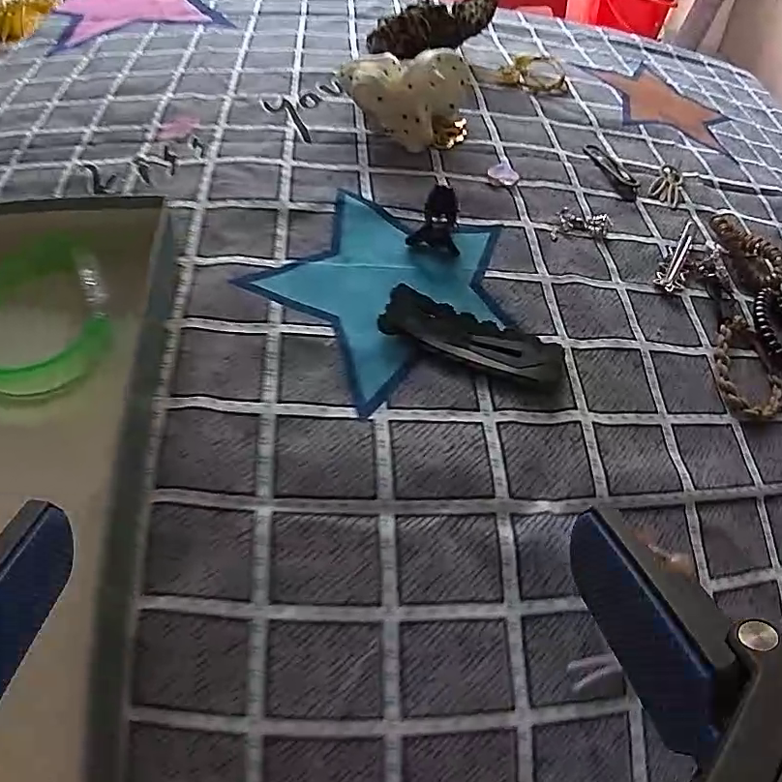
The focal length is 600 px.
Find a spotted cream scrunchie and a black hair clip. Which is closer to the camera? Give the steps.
Spotted cream scrunchie: at (413, 88), depth: about 31.6 cm
Black hair clip: at (472, 339), depth: about 25.0 cm
Comparison: 25.0 < 31.6
Closer to the camera: black hair clip
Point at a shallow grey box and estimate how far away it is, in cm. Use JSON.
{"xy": [137, 351], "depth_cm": 20.4}
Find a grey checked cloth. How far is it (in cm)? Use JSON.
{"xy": [410, 543], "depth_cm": 19.9}
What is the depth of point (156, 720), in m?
0.156
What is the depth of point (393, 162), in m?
0.335
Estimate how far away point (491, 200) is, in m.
0.316
